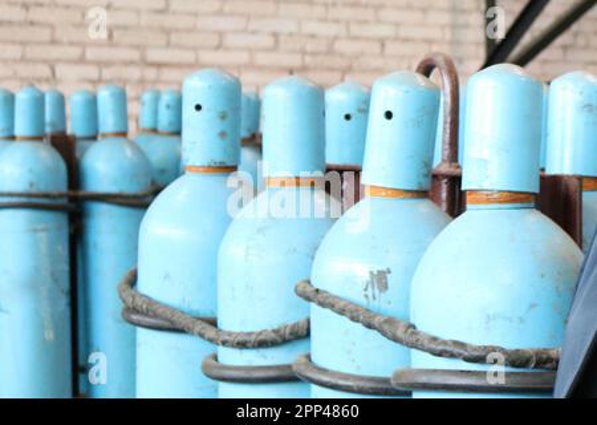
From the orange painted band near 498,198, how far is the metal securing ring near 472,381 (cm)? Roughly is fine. 26 centimetres
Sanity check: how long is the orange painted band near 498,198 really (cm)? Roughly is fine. 9 centimetres
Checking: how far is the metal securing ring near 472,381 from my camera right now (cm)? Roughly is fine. 203 centimetres
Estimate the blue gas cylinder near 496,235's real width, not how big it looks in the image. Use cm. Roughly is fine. 18 centimetres
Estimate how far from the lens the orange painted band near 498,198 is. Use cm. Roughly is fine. 212 centimetres
